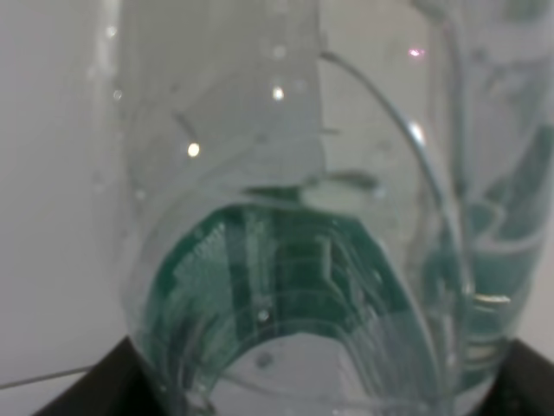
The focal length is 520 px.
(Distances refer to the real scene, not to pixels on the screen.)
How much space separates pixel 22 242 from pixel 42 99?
0.056 m

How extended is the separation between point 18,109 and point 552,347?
25.9 cm

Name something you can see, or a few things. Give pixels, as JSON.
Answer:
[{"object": "bottle", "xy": [294, 261]}]

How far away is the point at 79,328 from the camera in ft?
0.723

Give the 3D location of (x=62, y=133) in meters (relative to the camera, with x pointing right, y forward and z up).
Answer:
(-0.082, 0.204, 0.028)

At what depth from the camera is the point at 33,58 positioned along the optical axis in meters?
0.197

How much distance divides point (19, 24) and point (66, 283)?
0.328 ft

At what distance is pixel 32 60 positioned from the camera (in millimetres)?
197

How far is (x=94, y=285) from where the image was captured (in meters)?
0.217

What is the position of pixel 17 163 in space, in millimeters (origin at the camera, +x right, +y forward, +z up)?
(-99, 203, 16)

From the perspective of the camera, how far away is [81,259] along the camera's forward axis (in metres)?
0.214

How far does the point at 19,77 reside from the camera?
19.7 centimetres

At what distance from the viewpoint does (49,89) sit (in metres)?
0.200

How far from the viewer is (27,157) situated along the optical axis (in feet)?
0.667
